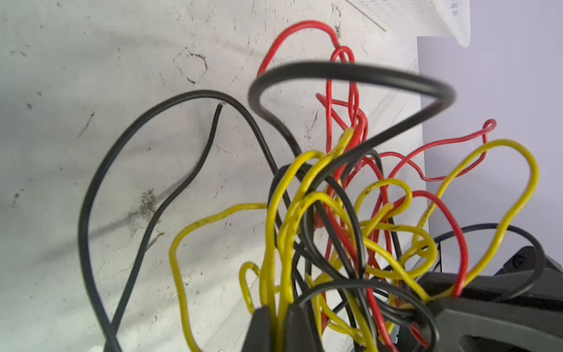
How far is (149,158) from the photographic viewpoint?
173mm

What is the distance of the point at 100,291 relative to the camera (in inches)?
6.12

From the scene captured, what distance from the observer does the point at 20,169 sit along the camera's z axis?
0.422 ft

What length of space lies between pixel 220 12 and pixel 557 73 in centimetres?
63.5

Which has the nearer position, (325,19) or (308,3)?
(308,3)

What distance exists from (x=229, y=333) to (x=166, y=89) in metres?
0.15

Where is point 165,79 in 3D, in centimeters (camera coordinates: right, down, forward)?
(-6.7, -5.3, 17.9)

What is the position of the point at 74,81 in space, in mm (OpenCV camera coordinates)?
(-96, -42, 143)

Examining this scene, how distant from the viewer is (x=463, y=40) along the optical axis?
1.331ft

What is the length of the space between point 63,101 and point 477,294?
0.20 meters

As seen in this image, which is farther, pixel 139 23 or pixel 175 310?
pixel 175 310

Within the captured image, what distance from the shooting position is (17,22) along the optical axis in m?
0.12

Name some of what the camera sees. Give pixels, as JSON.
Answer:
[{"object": "yellow cable", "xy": [282, 241]}]

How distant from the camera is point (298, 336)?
8.3 cm

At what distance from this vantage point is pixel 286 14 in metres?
0.27

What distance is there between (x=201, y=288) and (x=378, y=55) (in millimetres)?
383

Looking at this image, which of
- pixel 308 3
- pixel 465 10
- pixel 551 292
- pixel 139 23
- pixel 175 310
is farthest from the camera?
pixel 465 10

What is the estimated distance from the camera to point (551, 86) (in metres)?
0.56
